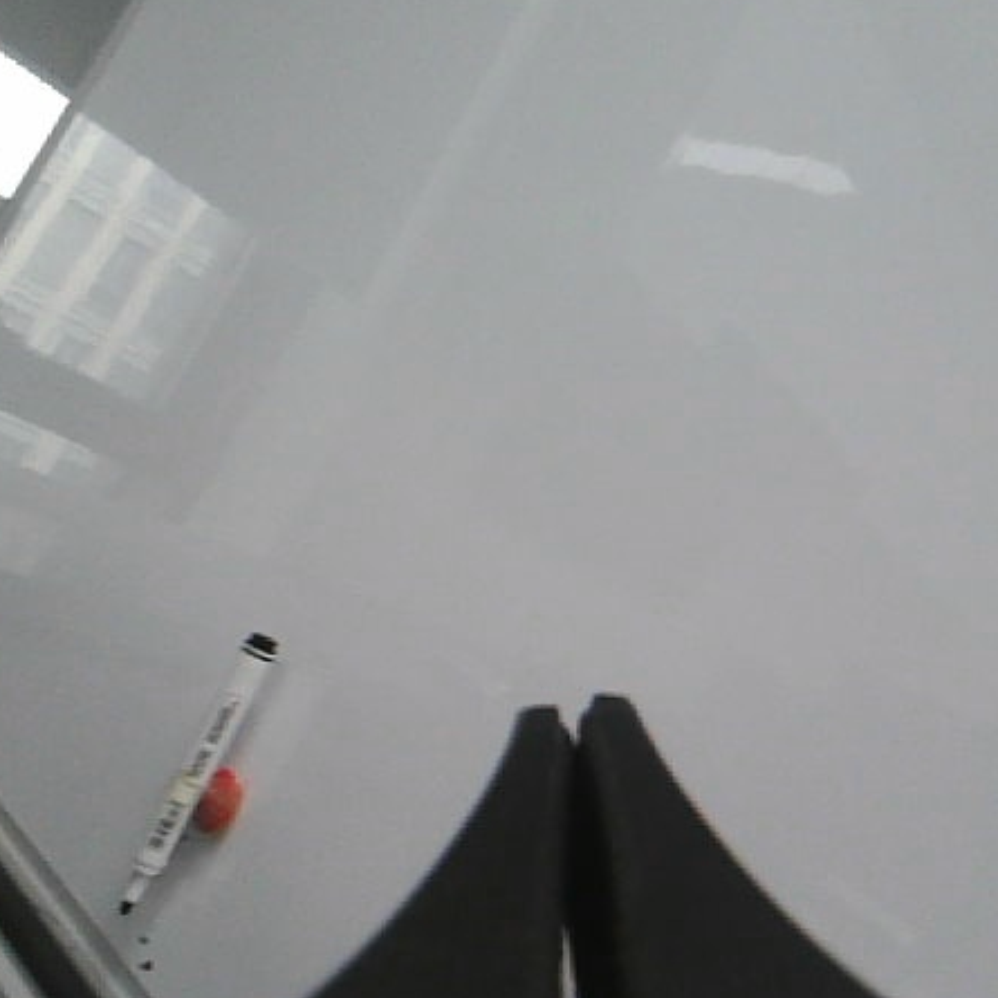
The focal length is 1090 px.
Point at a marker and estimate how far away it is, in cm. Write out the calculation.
Position in the image: (259, 651)
Edge pixels: (126, 913), (266, 637)
Span in the image = √((266 − 126)² + (913 − 637)²) = 309 px
Physical span ≈ 14.1 cm
Depth = focal length × physical span / span in the image = 1090 × 14.1 / 309 = 49.7 cm
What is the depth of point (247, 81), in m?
0.740
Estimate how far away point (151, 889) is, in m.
0.512
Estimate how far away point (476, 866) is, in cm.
8.1
